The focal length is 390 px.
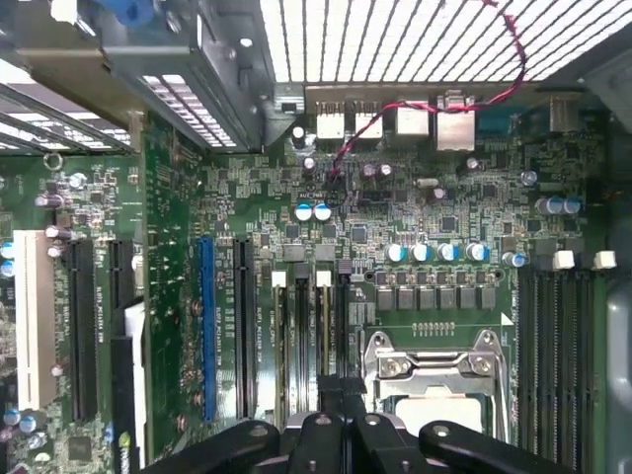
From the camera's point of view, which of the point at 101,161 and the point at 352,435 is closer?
the point at 352,435

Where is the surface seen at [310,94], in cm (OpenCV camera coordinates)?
(-0.2, -6.5, 17.0)

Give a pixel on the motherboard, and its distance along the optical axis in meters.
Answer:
(179, 297), 0.154 meters

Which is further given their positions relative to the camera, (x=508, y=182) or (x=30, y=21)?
(x=508, y=182)

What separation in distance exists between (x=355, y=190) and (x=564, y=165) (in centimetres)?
10.9

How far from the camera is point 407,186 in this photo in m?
0.199

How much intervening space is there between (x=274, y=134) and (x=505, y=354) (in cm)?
16.3

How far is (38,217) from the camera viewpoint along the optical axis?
19.6cm

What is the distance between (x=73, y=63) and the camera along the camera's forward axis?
3.62 inches

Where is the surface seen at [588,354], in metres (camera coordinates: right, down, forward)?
(0.140, 0.057, 0.198)

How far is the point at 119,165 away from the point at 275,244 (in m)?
0.088

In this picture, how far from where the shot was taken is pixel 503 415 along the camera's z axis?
0.198 m

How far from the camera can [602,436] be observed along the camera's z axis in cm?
20.0

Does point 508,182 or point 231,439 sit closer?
point 231,439

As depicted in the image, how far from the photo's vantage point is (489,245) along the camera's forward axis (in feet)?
0.655

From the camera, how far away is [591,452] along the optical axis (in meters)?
0.200

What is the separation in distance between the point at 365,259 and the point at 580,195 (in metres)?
0.116

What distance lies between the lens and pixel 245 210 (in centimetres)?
19.8
